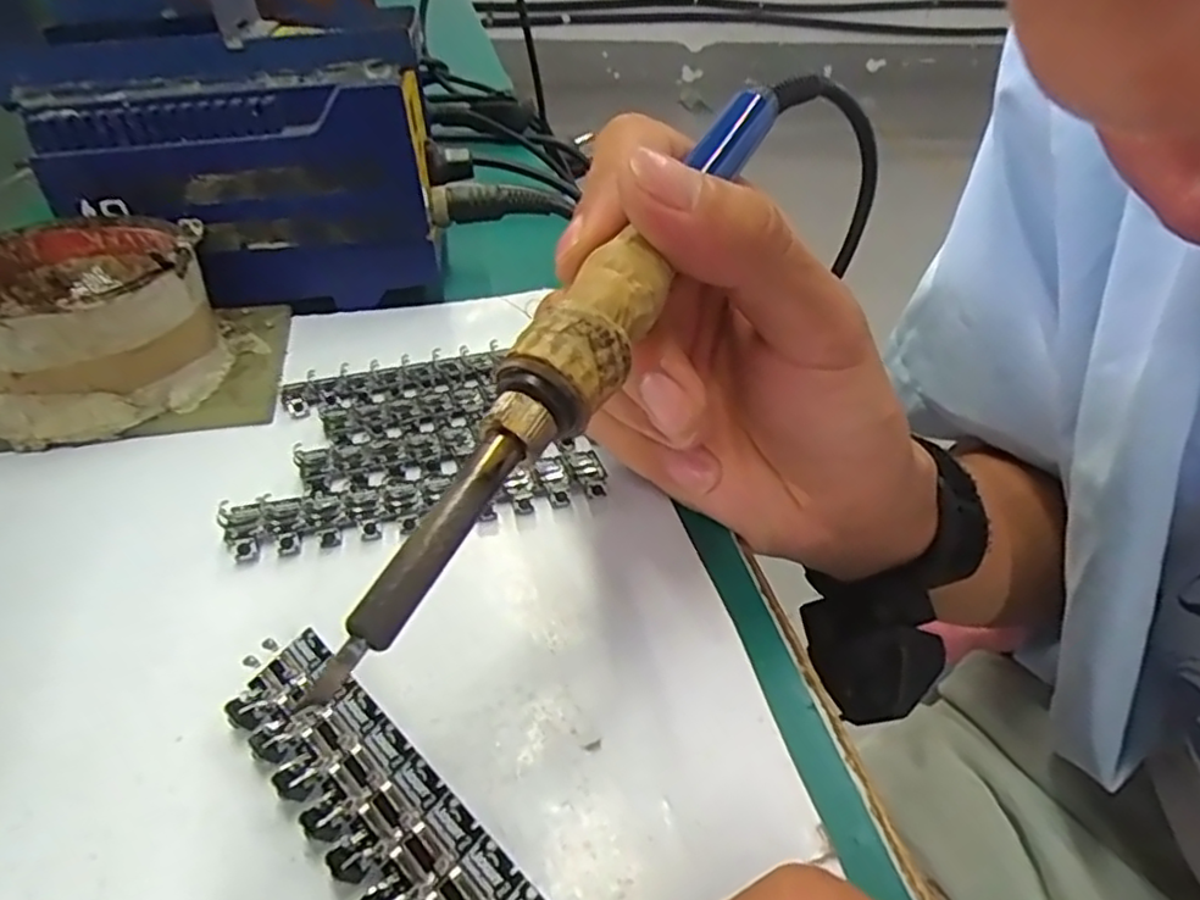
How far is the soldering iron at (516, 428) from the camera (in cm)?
15.8
